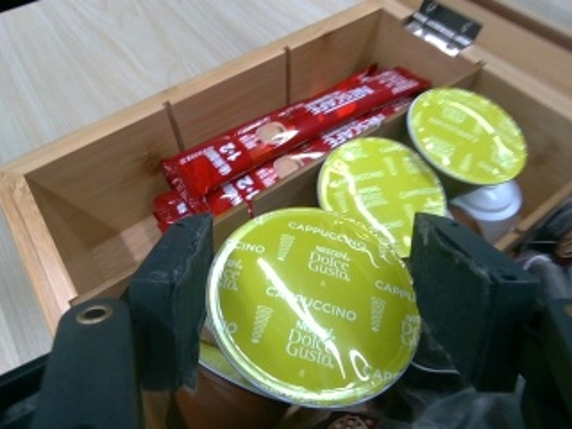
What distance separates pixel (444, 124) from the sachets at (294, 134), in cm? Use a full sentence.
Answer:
As the crow flies, pixel (444, 124) to the sachets at (294, 134) is 6.8 centimetres.
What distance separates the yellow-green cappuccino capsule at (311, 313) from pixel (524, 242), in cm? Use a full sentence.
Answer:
As the crow flies, the yellow-green cappuccino capsule at (311, 313) to pixel (524, 242) is 12.3 centimetres.
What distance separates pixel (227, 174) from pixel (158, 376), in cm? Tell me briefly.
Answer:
As the crow flies, pixel (227, 174) to pixel (158, 376) is 11.7 centimetres.
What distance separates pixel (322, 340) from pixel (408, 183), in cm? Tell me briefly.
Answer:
As the crow flies, pixel (322, 340) to pixel (408, 183) is 9.1 centimetres.
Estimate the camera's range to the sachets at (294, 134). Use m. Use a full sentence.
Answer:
From where the picture was taken, the sachets at (294, 134) is about 0.191 metres away.
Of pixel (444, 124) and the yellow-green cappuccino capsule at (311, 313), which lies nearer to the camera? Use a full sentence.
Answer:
Of the yellow-green cappuccino capsule at (311, 313) and pixel (444, 124), the one nearer the lens is the yellow-green cappuccino capsule at (311, 313).
